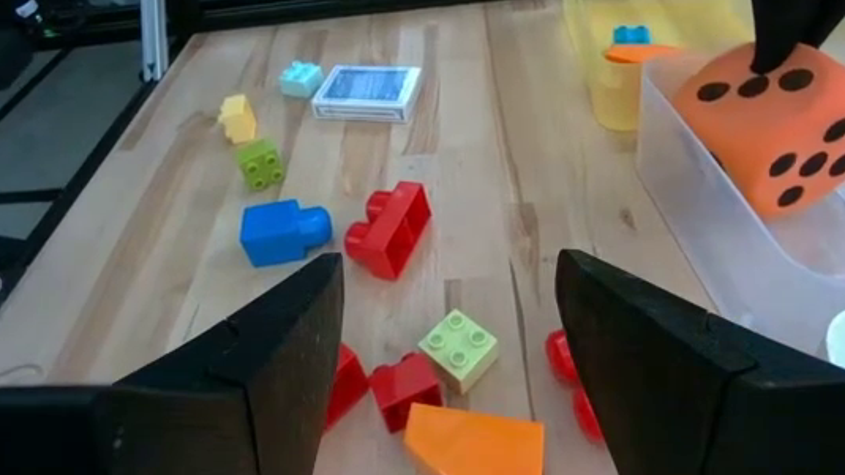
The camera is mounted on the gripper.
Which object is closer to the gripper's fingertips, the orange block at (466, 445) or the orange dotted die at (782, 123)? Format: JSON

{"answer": "orange block"}

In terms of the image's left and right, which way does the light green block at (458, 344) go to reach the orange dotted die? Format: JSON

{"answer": "right"}

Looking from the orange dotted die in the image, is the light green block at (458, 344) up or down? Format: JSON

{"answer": "down"}

